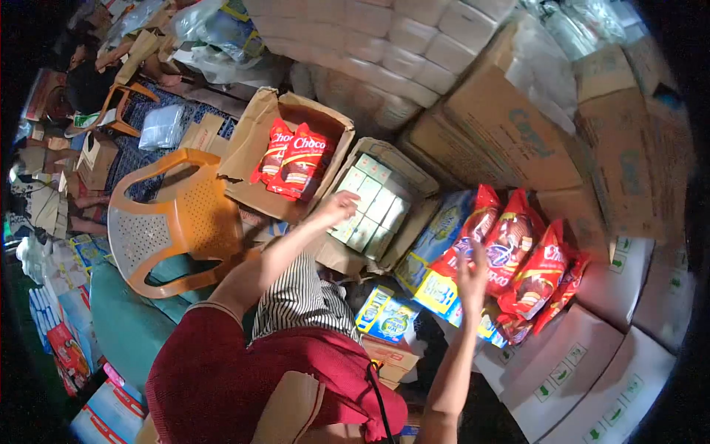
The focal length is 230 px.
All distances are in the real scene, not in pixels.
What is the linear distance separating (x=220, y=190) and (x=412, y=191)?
810 mm

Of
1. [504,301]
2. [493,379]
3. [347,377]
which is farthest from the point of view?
[493,379]

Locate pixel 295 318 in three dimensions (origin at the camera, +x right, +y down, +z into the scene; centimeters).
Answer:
(-12.6, 20.1, 43.7)

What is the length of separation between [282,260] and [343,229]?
505 mm

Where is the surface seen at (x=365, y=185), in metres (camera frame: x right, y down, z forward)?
(0.041, -0.149, 0.889)

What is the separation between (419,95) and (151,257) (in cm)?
114.4

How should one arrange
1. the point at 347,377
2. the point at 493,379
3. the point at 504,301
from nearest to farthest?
the point at 347,377 < the point at 504,301 < the point at 493,379

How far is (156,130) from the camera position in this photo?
3.019 feet

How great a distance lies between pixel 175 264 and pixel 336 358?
0.901 m

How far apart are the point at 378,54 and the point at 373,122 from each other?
1.412ft

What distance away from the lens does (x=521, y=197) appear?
47.4 centimetres

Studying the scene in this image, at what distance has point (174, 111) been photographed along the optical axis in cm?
100.6

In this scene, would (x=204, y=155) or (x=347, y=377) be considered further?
(x=204, y=155)

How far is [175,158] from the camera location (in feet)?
2.144

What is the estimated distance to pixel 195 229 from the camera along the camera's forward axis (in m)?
0.822

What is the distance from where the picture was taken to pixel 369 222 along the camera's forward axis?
35.81 inches

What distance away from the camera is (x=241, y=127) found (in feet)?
2.089

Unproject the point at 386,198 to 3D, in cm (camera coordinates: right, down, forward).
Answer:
(12.6, -10.0, 91.3)

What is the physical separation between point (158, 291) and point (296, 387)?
83.8cm

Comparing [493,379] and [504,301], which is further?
[493,379]

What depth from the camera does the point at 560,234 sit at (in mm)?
406

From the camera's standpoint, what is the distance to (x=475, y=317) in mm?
325
